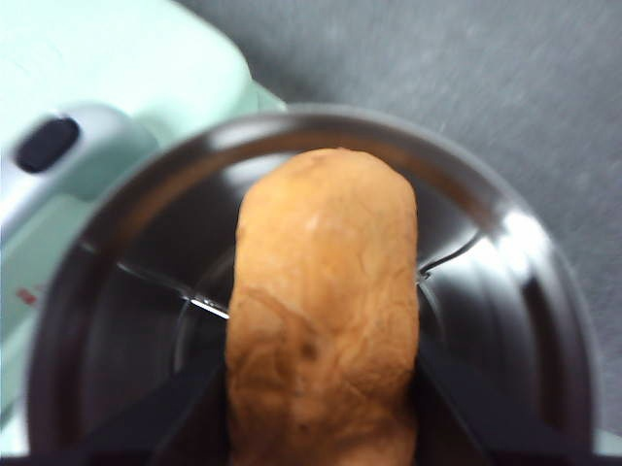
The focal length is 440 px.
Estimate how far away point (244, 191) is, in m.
0.15
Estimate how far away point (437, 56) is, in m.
0.31
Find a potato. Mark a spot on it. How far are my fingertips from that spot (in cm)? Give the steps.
Where the fingertips would meet: at (322, 336), depth: about 12.3 cm
Potato: at (326, 311), depth: about 8.0 cm
Ahead = object depth - fingertip depth = 8.0 - 12.3 = -4.3 cm
Right of the fingertips: about 0.0 cm
Down from the fingertips: about -1.5 cm
Straight-line distance = sqrt(ahead^2 + right^2 + down^2) = sqrt((-4.3)^2 + 0.0^2 + (-1.5)^2) = 4.6 cm
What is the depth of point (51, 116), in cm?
14.9
